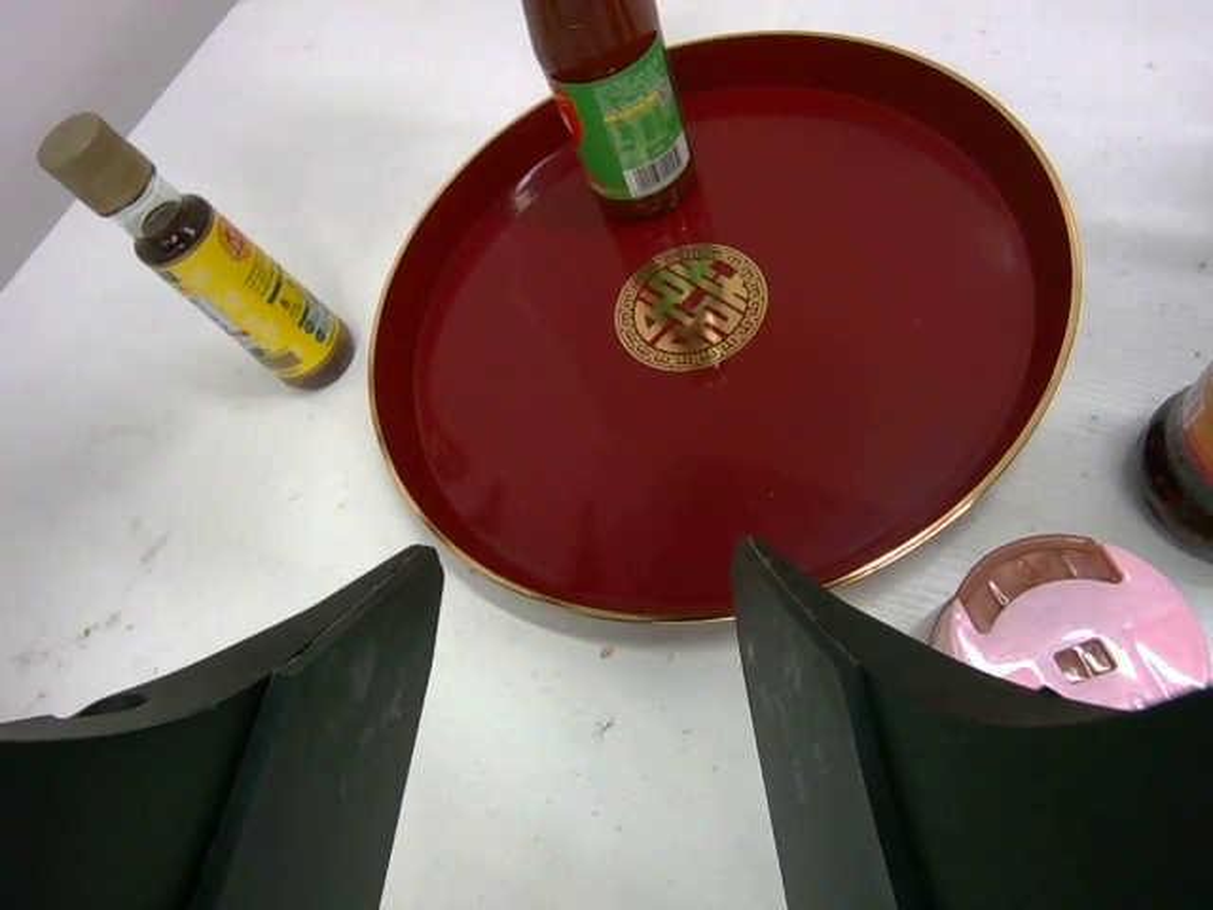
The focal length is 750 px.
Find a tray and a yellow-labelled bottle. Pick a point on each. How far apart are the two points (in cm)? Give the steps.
Tray: pixel (853, 285), depth ≈ 31.8 cm
Yellow-labelled bottle: pixel (230, 266), depth ≈ 32.0 cm
Difference in the image plane ≈ 26.9 cm
Depth difference = 32.0 - 31.8 = 0.2 cm
Distance = √(difference in the image plane² + depth difference²) = √(26.9² + 0.2²) = 26.9 cm
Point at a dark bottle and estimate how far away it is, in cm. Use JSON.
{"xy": [1185, 455], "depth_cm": 22.0}
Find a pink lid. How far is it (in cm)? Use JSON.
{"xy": [1071, 618], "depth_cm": 15.0}
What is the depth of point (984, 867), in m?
0.06
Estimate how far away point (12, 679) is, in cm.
36.6
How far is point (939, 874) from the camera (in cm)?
6.3
